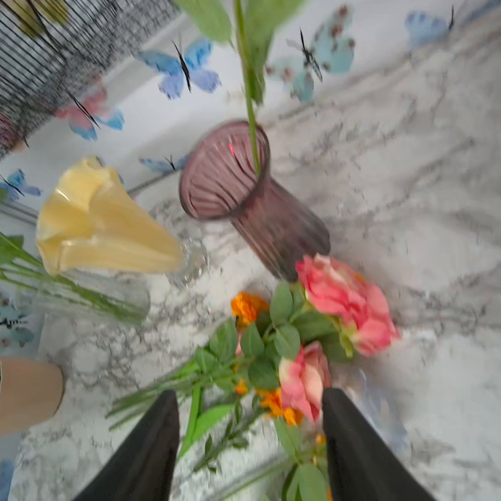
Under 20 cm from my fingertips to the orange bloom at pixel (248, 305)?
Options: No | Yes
No
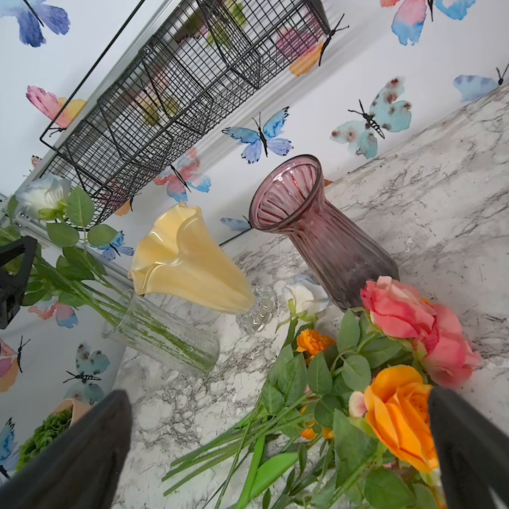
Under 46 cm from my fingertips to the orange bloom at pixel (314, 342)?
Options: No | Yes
Yes
